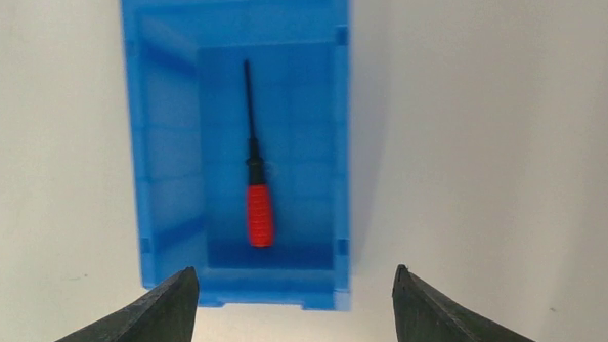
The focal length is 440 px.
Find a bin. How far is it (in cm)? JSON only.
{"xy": [169, 177], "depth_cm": 34.8}
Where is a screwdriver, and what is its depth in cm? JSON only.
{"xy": [256, 183], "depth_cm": 39.9}
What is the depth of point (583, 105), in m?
0.365
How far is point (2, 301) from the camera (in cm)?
46.9
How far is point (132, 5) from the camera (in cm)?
28.9
